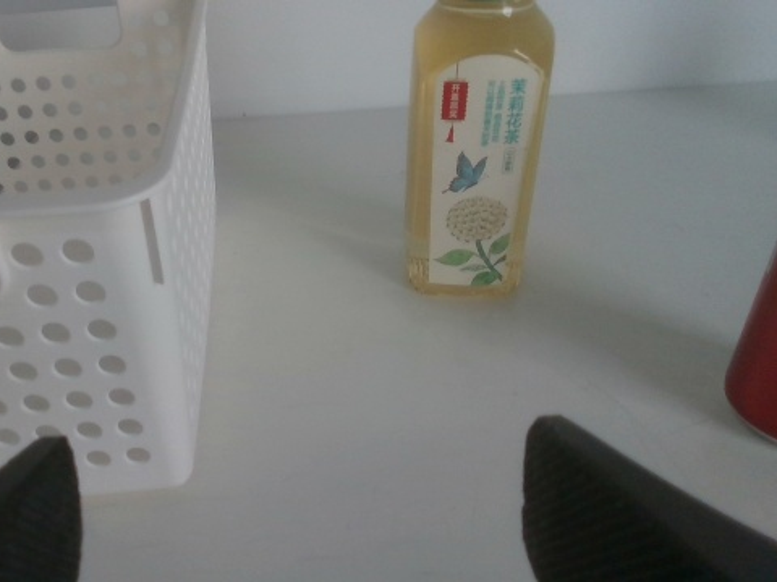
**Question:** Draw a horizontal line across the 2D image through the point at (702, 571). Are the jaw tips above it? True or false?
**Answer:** True.

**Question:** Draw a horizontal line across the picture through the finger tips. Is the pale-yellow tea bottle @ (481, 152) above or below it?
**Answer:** Above.

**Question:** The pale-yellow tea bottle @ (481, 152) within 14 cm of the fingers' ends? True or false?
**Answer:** False.

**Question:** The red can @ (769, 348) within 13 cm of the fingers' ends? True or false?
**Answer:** False.

